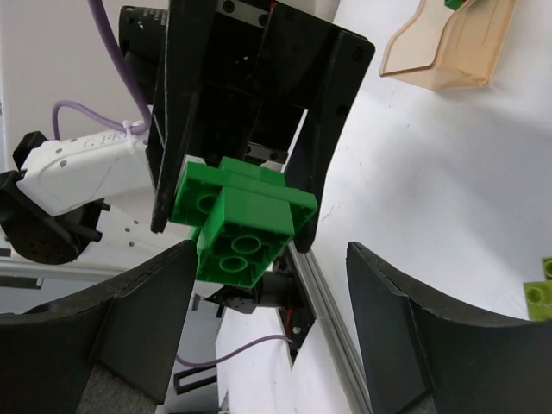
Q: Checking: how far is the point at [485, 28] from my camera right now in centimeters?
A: I'd estimate 29.0 centimetres.
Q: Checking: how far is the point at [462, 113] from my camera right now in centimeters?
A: I'd estimate 31.4 centimetres.
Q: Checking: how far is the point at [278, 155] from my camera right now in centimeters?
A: I'd estimate 23.5 centimetres.
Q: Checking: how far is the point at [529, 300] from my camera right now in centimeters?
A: I'd estimate 17.6 centimetres.
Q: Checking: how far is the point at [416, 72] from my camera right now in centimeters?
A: I'd estimate 29.3 centimetres.
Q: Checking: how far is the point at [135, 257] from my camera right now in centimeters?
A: I'd estimate 42.6 centimetres.
